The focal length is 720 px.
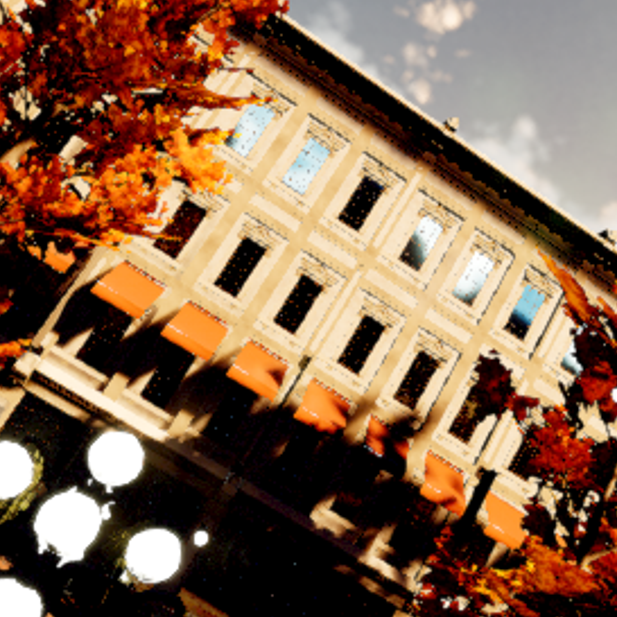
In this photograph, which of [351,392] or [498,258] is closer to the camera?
[351,392]

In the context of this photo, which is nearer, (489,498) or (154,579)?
(154,579)

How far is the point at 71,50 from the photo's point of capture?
398 inches

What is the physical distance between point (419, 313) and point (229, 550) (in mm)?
7041

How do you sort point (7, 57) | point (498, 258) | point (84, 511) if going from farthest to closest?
point (498, 258) > point (7, 57) > point (84, 511)

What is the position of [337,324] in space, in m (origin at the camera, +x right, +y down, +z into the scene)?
(0.76, 0.39, 17.27)

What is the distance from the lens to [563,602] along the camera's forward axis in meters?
9.88

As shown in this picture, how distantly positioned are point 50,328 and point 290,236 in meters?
5.67

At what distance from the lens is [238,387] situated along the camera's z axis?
16614 mm

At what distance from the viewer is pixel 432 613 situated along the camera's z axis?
1089cm

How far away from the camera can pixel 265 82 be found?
17804mm

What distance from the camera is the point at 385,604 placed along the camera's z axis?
1633cm

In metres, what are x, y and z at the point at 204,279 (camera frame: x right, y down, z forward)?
(-2.33, -0.66, 16.91)

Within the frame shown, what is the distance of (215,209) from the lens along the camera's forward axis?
674 inches

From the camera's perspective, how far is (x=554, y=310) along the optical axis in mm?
18248

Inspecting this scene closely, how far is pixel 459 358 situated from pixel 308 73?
7.89 metres

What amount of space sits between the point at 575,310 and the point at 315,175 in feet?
24.9

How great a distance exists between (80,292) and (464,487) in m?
9.88

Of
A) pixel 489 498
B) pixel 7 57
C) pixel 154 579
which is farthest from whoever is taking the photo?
pixel 489 498

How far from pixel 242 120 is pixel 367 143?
10.0 ft

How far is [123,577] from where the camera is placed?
50.7ft

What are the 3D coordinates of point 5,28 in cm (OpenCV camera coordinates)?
(-389, -363, 984)

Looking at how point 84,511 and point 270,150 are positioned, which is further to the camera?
point 270,150
